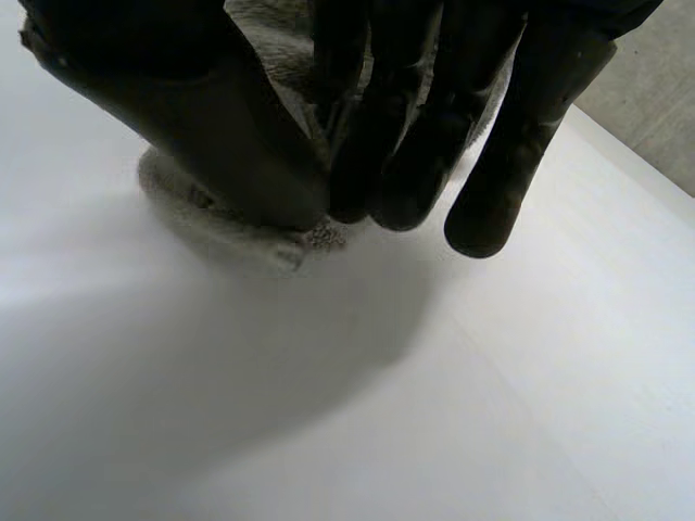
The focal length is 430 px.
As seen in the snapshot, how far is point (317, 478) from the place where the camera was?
11.4cm

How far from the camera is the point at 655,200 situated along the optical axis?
407mm

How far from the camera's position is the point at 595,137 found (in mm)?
507

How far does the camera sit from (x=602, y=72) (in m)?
0.56

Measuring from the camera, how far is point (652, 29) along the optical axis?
0.52m

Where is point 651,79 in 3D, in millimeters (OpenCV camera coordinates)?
(382, -221, 527)

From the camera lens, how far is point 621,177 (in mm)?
408

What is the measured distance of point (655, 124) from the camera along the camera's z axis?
0.53 metres

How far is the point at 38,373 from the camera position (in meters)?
0.11

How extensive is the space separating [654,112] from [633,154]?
0.06 metres

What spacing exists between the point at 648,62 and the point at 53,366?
2.205ft

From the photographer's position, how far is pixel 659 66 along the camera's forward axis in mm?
519

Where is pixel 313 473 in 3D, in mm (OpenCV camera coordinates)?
(-8, 58, 114)

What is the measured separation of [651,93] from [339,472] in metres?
0.62

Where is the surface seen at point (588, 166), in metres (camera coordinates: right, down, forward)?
(0.222, -0.082, 0.387)
